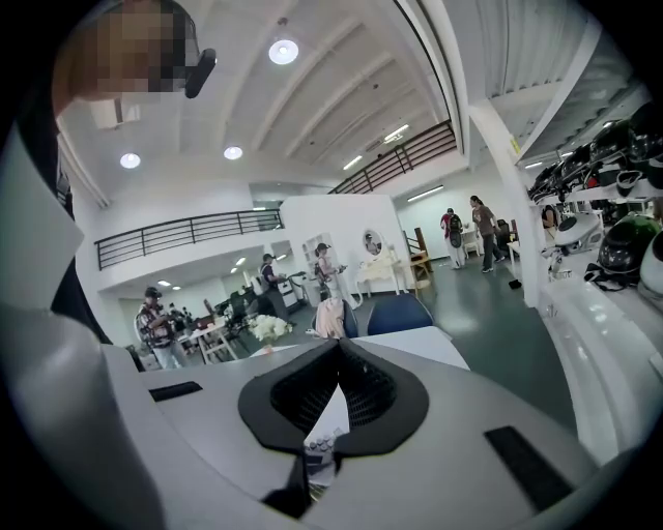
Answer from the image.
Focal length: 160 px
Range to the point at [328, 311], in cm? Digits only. 133
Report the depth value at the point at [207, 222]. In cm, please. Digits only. 369
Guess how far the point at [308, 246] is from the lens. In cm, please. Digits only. 445
